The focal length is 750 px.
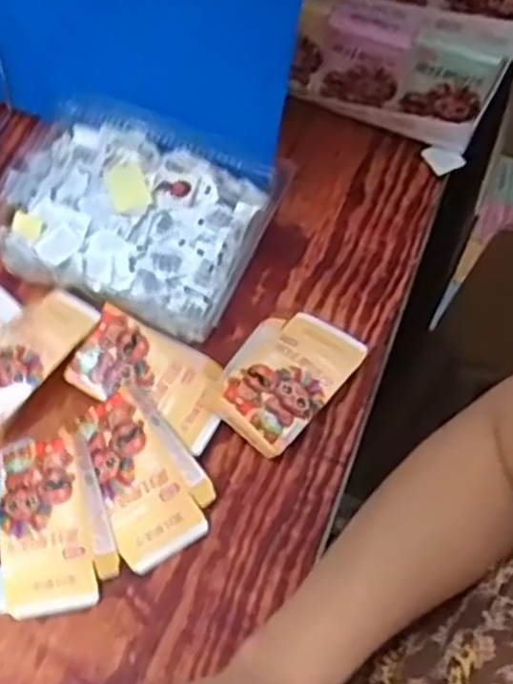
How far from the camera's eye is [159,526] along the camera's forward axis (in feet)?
1.72

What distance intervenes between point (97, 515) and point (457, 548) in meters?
0.24

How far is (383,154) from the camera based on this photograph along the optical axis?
746mm

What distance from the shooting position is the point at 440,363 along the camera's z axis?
811 millimetres

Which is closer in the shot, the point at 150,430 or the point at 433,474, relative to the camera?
the point at 433,474

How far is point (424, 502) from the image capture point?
1.391 ft

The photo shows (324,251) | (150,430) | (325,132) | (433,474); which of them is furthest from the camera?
(325,132)

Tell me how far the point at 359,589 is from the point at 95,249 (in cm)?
33.6

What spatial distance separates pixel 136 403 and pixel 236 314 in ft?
0.41

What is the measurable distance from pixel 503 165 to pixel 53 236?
641mm

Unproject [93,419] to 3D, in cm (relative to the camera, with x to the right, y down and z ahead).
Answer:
(-11.9, 5.7, 53.2)

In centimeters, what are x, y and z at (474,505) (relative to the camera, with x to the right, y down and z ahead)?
(11.5, 9.1, 41.9)

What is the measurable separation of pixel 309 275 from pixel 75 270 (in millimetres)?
194

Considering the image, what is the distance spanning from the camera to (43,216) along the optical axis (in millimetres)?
619

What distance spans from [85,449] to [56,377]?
0.240 ft

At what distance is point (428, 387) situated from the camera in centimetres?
84.9

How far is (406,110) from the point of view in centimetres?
70.6

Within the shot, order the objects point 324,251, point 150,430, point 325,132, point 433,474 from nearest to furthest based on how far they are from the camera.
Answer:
point 433,474 → point 150,430 → point 324,251 → point 325,132

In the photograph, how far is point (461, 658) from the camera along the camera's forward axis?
30.5 cm

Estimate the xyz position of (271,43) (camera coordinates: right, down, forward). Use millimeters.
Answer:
(5, -212, 613)

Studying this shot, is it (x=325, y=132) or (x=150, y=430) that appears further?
(x=325, y=132)

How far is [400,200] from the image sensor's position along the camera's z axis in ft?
2.32

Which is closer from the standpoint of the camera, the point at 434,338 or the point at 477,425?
the point at 477,425
